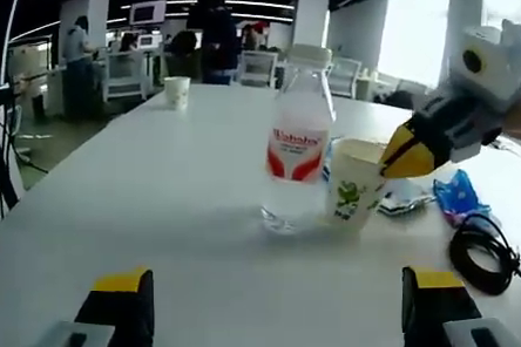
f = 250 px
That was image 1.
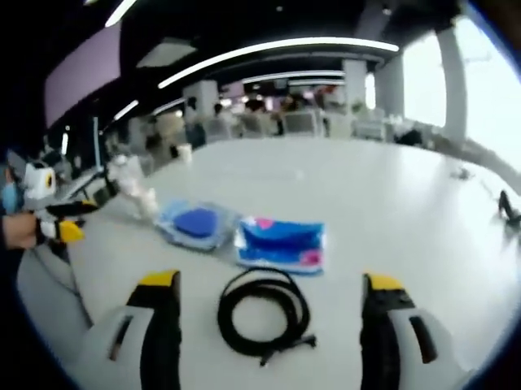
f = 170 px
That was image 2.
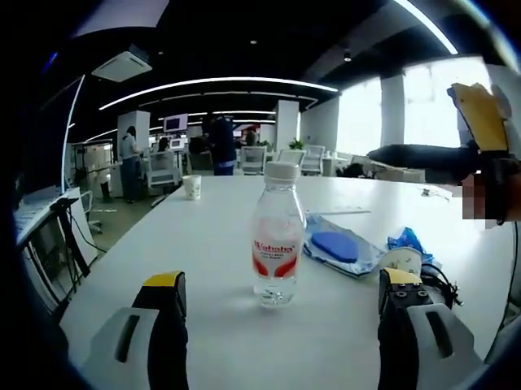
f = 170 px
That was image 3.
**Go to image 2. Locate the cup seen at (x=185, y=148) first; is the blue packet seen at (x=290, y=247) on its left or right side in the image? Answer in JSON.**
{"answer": "right"}

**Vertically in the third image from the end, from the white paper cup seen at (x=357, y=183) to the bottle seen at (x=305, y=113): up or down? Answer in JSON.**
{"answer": "up"}

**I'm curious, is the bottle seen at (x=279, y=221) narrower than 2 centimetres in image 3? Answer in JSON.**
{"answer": false}

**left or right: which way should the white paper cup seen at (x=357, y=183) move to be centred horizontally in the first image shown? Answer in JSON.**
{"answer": "left"}

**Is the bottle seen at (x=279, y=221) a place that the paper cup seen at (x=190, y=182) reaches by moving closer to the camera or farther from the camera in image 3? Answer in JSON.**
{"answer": "closer"}

